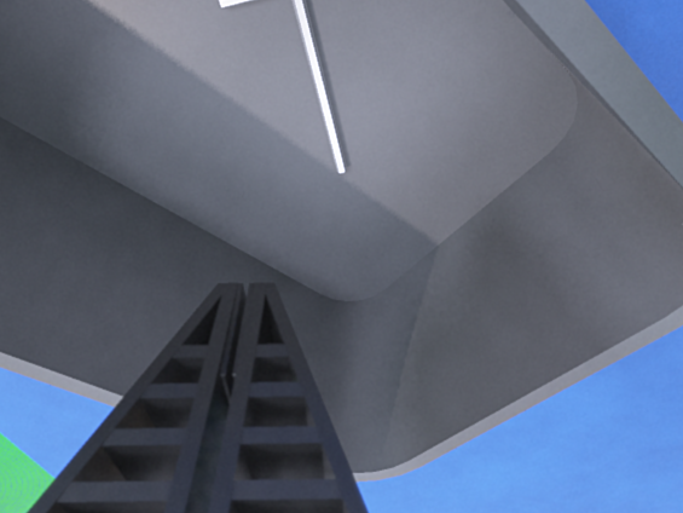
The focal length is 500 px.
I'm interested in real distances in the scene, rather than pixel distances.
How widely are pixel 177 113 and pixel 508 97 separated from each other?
110 mm

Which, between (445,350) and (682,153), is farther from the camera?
(445,350)

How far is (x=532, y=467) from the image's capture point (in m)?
0.342

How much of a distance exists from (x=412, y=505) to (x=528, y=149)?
0.993ft

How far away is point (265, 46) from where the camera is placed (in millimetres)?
153

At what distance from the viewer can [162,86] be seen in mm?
160

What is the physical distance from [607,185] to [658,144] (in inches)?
2.57

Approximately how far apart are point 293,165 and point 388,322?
76mm

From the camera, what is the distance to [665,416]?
30.4 centimetres

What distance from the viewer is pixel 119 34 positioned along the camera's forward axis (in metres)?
0.150

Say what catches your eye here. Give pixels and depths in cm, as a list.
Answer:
- bin (212, 161): 17.8 cm
- hex key (308, 44): 15.0 cm

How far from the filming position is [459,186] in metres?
0.188

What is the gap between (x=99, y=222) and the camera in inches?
6.52

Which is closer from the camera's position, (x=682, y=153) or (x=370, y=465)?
(x=682, y=153)

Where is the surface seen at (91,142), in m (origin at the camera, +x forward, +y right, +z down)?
(0.172, -0.086, -0.039)

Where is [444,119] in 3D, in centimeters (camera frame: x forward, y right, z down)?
(17.0, 3.5, -4.7)

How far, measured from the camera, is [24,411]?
28.3 centimetres
